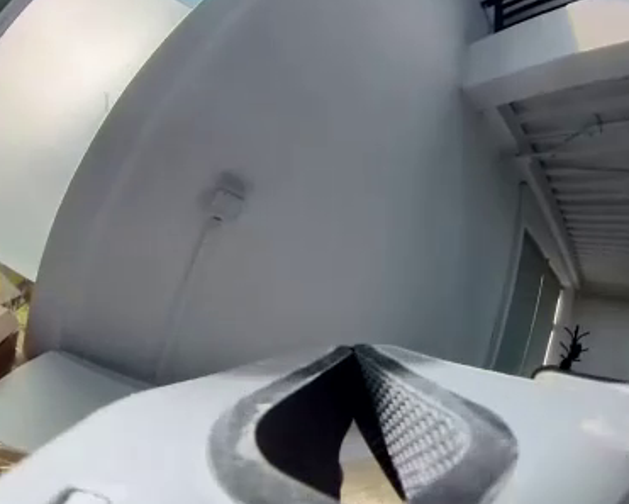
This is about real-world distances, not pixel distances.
From the spot at (192,24) to the spot at (472,258) it is 165.1cm.
The extra depth of the spot at (407,12) over the spot at (192,24) is 36.0cm.
Between the spot at (370,245) and the spot at (387,168), the distance is 31.0cm.
